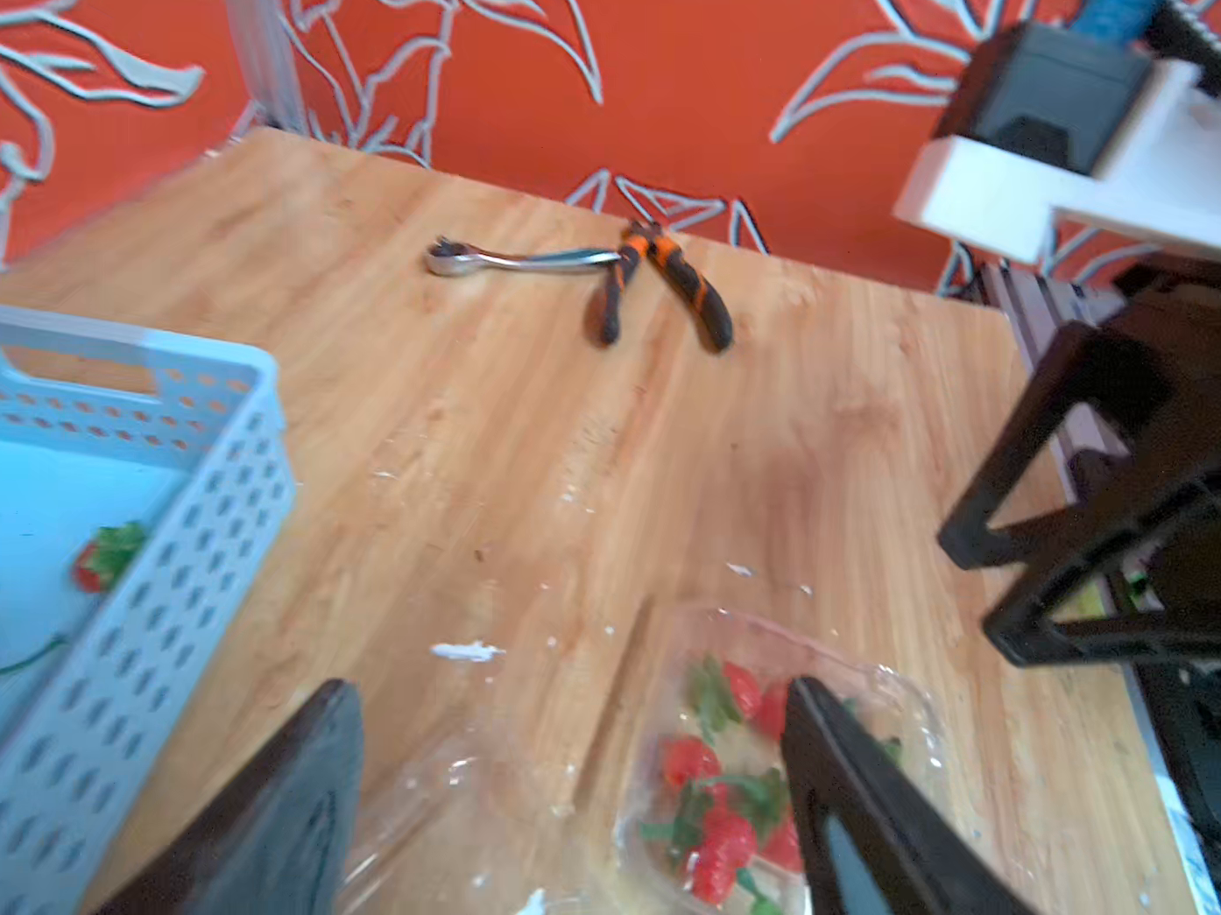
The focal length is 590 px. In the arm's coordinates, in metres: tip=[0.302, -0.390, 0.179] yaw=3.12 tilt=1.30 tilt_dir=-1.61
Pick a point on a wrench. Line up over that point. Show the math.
Wrench: pixel (514, 259)
Where the gripper would land: (547, 899)
Offset right in the image: about -0.035 m
Offset up in the image: about 0.359 m
Image right, in the arm's axes = (cos(yaw), sin(yaw)) = (cos(3.12), sin(3.12)) = (-1.000, 0.022)
Image up, in the arm's axes = (-sin(yaw), cos(yaw)) = (-0.022, -1.000)
Move = offset right * image right + offset up * image up = -0.035 * (-1.000, 0.022) + 0.359 * (-0.022, -1.000) = (0.027, -0.360) m
New position = tip + move = (0.302, -0.390) + (0.027, -0.360) = (0.329, -0.750) m
Distance to move = sqrt(0.027^2 + (-0.360)^2) = 0.361 m
Lined up to begin with (within 0.02 m)? 0.361 >= 0.02, so no
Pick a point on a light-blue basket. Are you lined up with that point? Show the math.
Light-blue basket: pixel (194, 502)
Where the gripper would land: (547, 899)
Offset right in the image: about -0.131 m
Offset up in the image: about 0.092 m
Image right, in the arm's axes = (cos(yaw), sin(yaw)) = (cos(3.12), sin(3.12)) = (-1.000, 0.022)
Image up, in the arm's axes = (-sin(yaw), cos(yaw)) = (-0.022, -1.000)
Move = offset right * image right + offset up * image up = -0.131 * (-1.000, 0.022) + 0.092 * (-0.022, -1.000) = (0.129, -0.095) m
New position = tip + move = (0.302, -0.390) + (0.129, -0.095) = (0.431, -0.485) m
Distance to move = sqrt(0.129^2 + (-0.095)^2) = 0.160 m
Lined up (within 0.02 m)? 0.160 >= 0.02, so no
